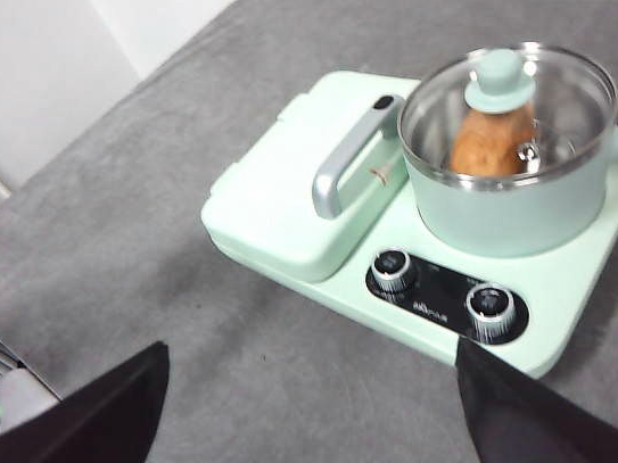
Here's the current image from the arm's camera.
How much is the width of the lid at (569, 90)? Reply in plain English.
I'd put it at 10.3 cm.
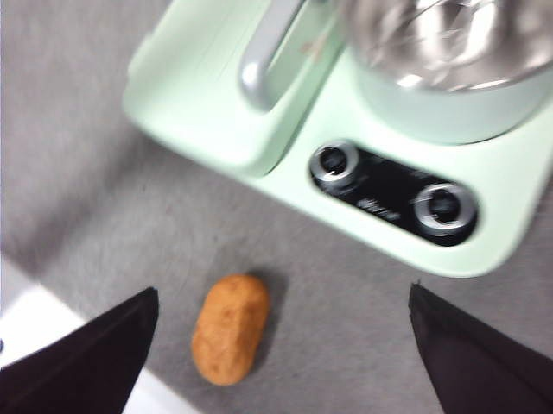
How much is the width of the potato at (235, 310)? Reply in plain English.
I'd put it at 5.5 cm.
